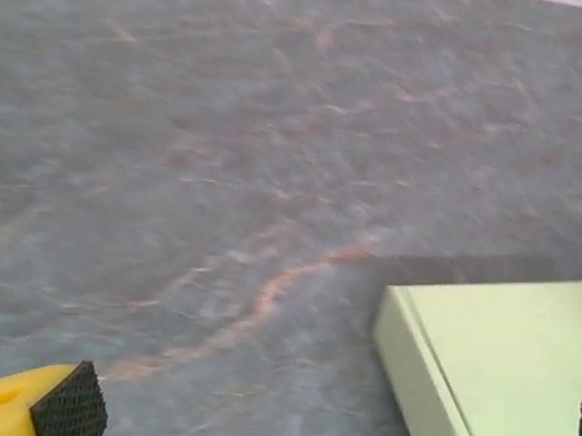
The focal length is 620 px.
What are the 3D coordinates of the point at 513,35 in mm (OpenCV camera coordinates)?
(191, -156, 505)

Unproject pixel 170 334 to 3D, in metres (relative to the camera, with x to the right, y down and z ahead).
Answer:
(-0.060, 0.058, 0.320)

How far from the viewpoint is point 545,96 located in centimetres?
48.0

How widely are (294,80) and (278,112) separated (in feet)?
0.100

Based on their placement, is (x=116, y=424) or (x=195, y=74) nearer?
(x=116, y=424)

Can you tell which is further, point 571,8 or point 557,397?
point 571,8

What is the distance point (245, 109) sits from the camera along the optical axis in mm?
393

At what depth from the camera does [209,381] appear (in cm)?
31.5

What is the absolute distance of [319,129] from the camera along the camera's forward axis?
1.318 ft

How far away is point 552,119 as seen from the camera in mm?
471

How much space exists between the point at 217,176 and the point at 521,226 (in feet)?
0.684

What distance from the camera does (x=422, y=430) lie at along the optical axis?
0.961ft

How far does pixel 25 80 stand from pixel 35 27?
0.133ft

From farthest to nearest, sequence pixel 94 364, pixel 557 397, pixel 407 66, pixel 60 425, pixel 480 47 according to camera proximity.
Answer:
pixel 480 47 > pixel 407 66 > pixel 94 364 > pixel 557 397 > pixel 60 425

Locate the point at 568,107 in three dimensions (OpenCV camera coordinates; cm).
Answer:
(22.7, -9.0, 48.3)

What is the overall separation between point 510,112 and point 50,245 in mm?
336

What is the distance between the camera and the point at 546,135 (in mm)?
460

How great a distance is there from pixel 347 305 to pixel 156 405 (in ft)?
0.376

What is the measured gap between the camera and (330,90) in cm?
42.0

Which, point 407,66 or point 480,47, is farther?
point 480,47

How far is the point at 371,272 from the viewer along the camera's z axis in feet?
1.204

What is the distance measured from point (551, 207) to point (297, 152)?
0.189 metres

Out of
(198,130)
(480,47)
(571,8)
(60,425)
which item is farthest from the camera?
(571,8)
